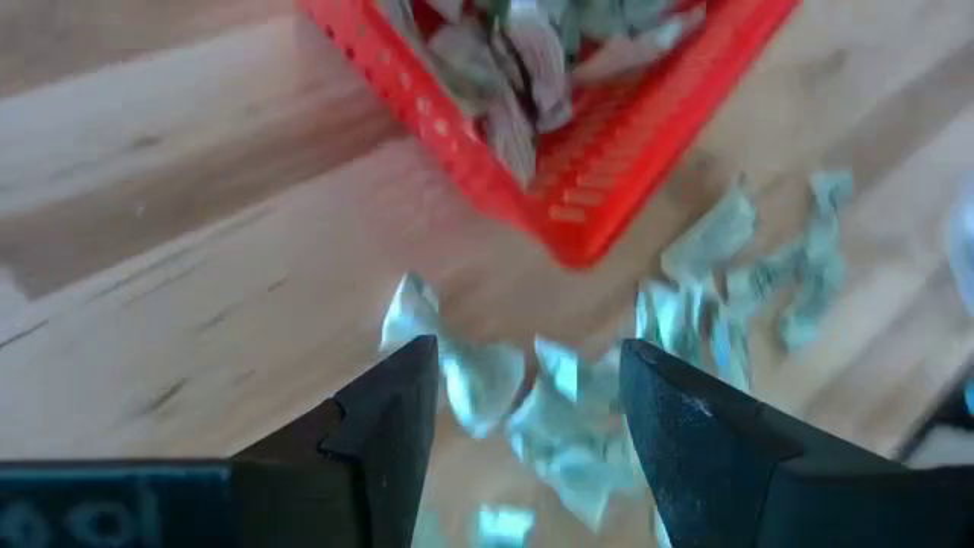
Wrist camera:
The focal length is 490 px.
(1) Does the hand have to go higher or lower in its camera image to point at the red basket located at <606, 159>?
Solution: Up
(2) How far away does the red basket sit from the point where this was shot? In centimeters, please. Roughly is fine. Write numbers in words.
Solution: Fifteen centimetres
(3) Need to know: does aligning with the red basket require a leftward move of the jaws?
Solution: No
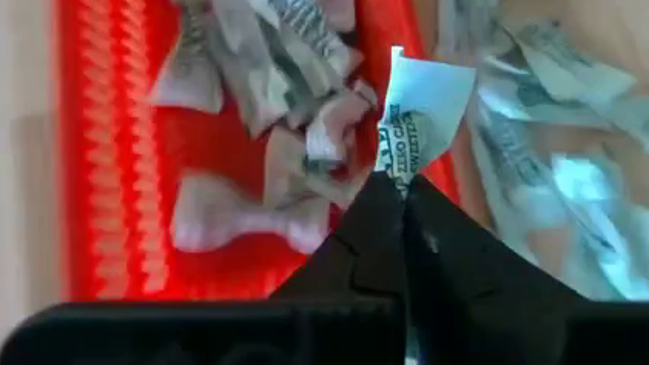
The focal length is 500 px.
(4) Does the hand have to go higher or lower in its camera image to point at the packet located at <216, 213>?
Solution: Down
(5) How far away does the packet located at <216, 213> sit from the point where this was shot? In centimeters, please. Roughly is fine. Write numbers in words.
Solution: Nineteen centimetres
(6) Need to know: does aligning with the packet located at <216, 213> require a leftward move of the jaws?
Solution: Yes
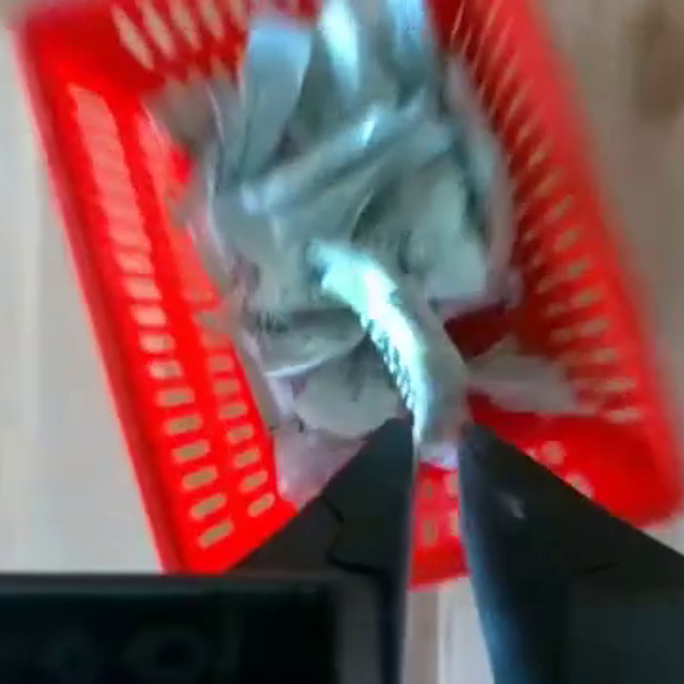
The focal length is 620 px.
(7) Does the hand have to go higher or lower in its camera image to point at the red basket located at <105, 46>?
Solution: Up
(8) How far away does the red basket sit from the point where this was shot? In centimeters, please. Roughly is fine. Write numbers in words.
Solution: Sixteen centimetres
(9) Need to know: does aligning with the red basket require a leftward move of the jaws?
Solution: Yes
